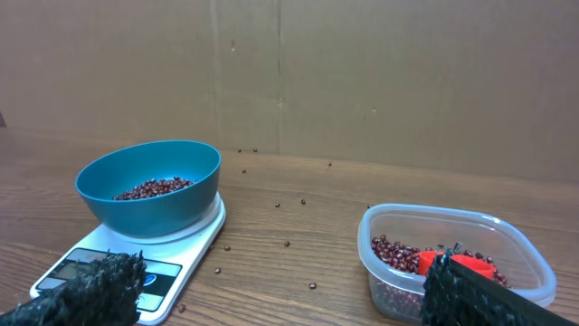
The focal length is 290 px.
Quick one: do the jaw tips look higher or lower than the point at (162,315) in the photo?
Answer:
In the photo, the jaw tips appear higher than the point at (162,315).
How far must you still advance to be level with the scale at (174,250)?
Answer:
0.195 metres ahead.
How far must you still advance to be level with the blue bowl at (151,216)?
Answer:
0.184 metres ahead.
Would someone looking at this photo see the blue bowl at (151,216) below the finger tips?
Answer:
No.
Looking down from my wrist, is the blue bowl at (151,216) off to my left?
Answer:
yes
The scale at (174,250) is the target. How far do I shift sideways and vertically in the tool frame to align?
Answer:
The gripper should go 0.133 metres left and 0.165 metres down.
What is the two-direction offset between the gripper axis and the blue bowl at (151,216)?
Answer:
Move 0.144 metres left and 0.110 metres down.
